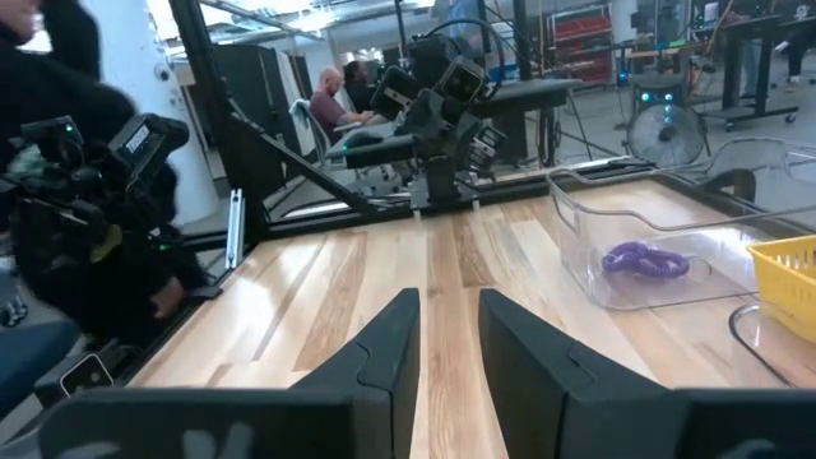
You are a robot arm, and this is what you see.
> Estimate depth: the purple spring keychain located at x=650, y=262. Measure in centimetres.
43.2
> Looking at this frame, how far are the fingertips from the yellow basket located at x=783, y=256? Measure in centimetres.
38.7
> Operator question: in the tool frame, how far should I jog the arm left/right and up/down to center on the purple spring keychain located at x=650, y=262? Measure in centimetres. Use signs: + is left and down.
(-24.1, 12.5)
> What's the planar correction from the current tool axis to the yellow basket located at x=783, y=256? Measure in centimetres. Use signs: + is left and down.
(-30.5, 8.6)
